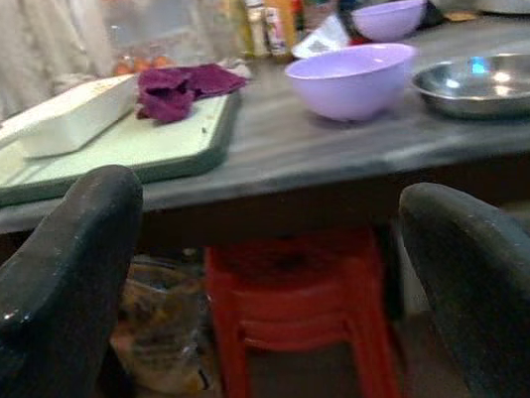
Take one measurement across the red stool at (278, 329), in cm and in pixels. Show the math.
Actual size: about 28.1 cm
Endpoints: (216, 338), (385, 315)
Size in pixels = sqrt((385 - 216)^2 + (338 - 315)^2) = 171 px
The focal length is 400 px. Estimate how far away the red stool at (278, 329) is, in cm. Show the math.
Depth = focal length * actual size / size in pixels = 400 * 28.1 / 171 = 65.7 cm
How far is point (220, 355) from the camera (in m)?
0.70
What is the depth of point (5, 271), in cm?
6.2
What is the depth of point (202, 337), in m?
0.91
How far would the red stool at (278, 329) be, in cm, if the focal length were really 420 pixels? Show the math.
Depth = focal length * actual size / size in pixels = 420 * 28.1 / 171 = 69.0 cm
